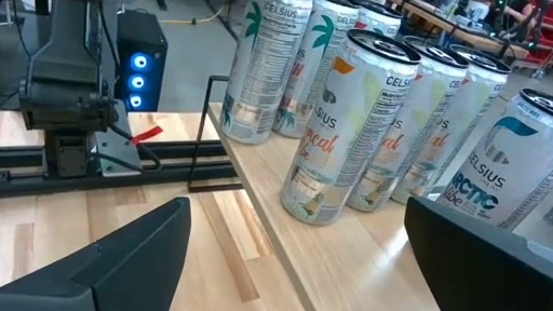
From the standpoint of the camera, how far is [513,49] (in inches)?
113.13

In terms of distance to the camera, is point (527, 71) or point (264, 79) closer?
point (264, 79)

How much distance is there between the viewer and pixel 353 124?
24.5 centimetres

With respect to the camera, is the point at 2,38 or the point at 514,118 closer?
the point at 514,118

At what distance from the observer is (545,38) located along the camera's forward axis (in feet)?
16.741

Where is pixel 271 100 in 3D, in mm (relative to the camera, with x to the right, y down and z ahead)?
(-5, -55, 353)

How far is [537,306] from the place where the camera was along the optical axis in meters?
0.062

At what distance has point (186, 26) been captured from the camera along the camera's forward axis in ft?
11.613

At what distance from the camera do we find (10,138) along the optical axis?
1.584ft

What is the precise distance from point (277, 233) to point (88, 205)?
10.87 inches

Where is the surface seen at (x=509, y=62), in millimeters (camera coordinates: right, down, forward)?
(1978, -793, 2971)

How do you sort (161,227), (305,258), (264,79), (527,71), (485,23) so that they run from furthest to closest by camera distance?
(527,71) → (485,23) → (264,79) → (305,258) → (161,227)

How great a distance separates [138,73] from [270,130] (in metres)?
1.685

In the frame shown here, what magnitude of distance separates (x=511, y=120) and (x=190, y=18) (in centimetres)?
387.0

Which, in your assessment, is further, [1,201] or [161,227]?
[1,201]

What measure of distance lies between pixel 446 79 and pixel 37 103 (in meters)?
0.383

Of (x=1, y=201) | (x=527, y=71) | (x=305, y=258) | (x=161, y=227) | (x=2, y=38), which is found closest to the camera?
(x=161, y=227)

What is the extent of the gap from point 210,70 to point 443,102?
271.0 cm

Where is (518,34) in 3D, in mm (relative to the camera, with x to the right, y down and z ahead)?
(2122, -1063, 3057)

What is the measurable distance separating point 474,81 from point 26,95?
421 mm

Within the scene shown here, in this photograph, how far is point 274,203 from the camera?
0.316 meters

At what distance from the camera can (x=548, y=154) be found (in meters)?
0.225

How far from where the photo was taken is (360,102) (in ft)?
0.773
